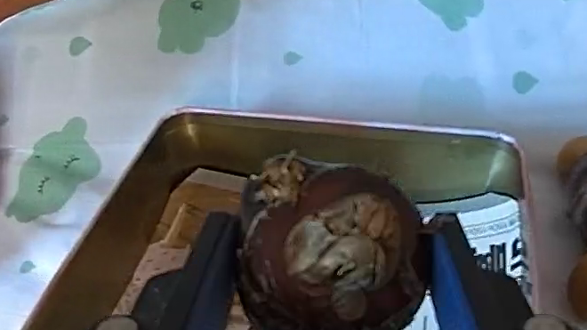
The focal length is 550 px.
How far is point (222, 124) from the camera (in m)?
0.23
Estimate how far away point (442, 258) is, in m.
0.10
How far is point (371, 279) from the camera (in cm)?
9.9
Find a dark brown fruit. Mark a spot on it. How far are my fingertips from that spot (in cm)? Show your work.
Where the fingertips would meet: pixel (330, 231), depth: about 13.1 cm
Dark brown fruit: pixel (334, 269), depth: about 9.9 cm
Ahead = object depth - fingertip depth = 9.9 - 13.1 = -3.2 cm
Right of the fingertips: about 0.1 cm
Down from the fingertips: about -0.1 cm
Straight-line distance = sqrt(ahead^2 + right^2 + down^2) = sqrt((-3.2)^2 + 0.1^2 + (-0.1)^2) = 3.2 cm
